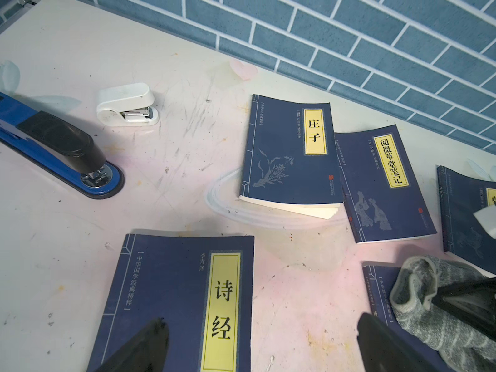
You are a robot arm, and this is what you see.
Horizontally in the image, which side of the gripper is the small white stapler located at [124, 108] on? left
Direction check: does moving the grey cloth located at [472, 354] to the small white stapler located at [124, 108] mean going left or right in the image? left
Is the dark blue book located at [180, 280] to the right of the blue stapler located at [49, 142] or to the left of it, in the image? right
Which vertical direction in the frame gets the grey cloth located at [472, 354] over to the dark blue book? up
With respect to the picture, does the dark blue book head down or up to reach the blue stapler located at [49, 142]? up
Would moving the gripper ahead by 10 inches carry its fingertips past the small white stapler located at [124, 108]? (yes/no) yes
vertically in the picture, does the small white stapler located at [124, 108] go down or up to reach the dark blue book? down
